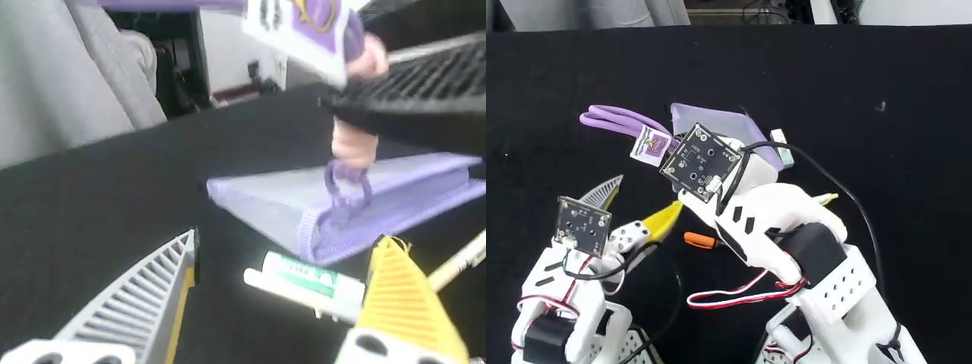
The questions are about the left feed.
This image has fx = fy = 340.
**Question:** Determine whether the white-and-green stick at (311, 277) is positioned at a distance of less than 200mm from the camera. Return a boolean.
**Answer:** false

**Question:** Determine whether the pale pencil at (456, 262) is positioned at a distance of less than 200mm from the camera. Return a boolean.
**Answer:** false

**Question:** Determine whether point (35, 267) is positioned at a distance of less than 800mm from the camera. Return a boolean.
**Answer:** true

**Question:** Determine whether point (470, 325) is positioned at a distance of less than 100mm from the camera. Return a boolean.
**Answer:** false

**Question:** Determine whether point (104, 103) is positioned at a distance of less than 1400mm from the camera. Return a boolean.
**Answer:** true

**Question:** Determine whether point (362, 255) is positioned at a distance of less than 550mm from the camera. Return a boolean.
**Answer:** true

